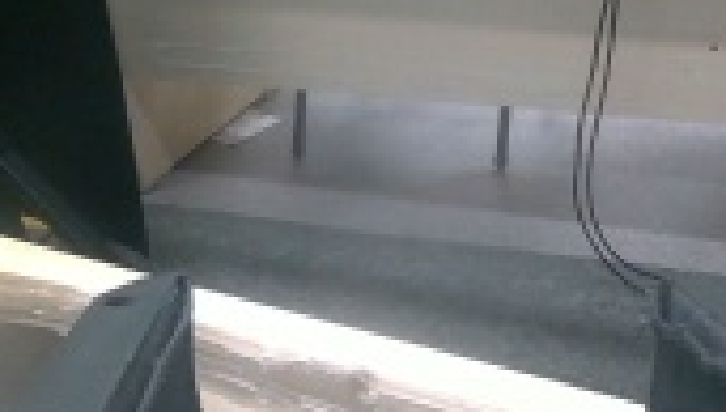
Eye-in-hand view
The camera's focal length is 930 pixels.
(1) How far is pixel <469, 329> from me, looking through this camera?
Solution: 1.35 metres
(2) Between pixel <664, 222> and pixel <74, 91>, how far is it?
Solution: 0.94 metres
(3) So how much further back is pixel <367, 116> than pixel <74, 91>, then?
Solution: 0.69 metres
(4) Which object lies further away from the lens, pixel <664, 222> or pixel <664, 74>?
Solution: Pixel <664, 222>
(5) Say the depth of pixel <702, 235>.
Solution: 1.48 metres
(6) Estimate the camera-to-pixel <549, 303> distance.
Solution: 1.37 metres
